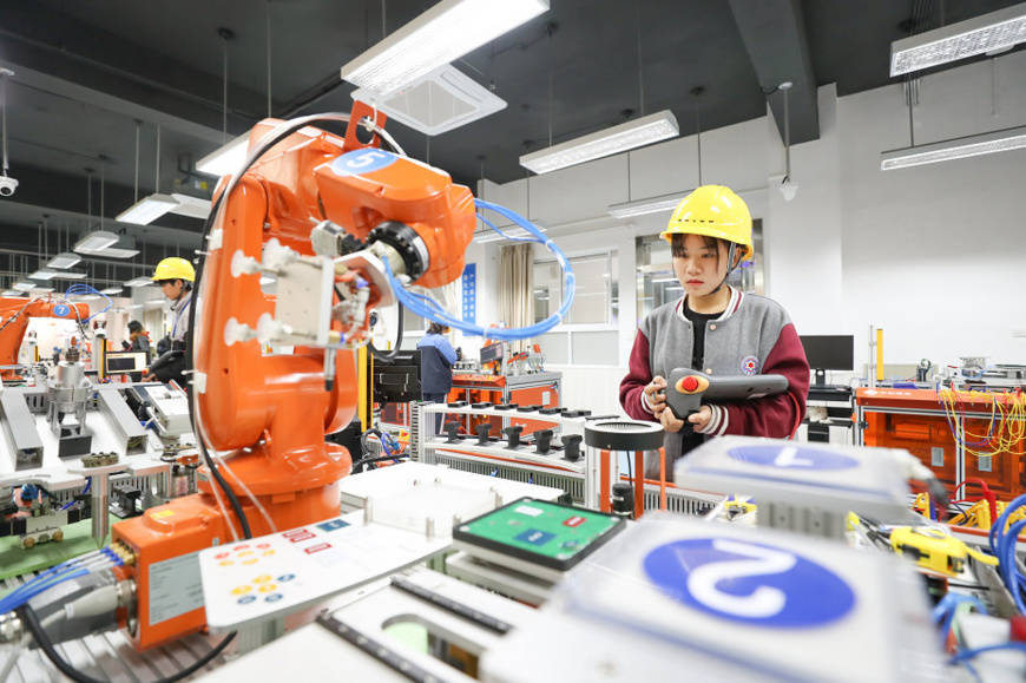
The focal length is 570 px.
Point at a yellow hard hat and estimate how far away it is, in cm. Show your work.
Pixel: (712, 217)
Edges: (673, 211), (750, 224)
Apparent size = √((750 - 673)² + (224 - 211)²) = 78 px
Physical size ≈ 23.0 cm
Distance = focal length · physical size / apparent size = 570 · 23.0 / 78 = 168.1 cm
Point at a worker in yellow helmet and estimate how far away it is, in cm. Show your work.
Pixel: (715, 332)
Edges: (710, 185), (717, 435)
Apparent size = √((717 - 710)² + (435 - 185)²) = 250 px
Physical size ≈ 75.0 cm
Distance = focal length · physical size / apparent size = 570 · 75.0 / 250 = 171.0 cm
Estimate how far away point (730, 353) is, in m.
1.704
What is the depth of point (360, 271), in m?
0.943
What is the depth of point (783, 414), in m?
1.575
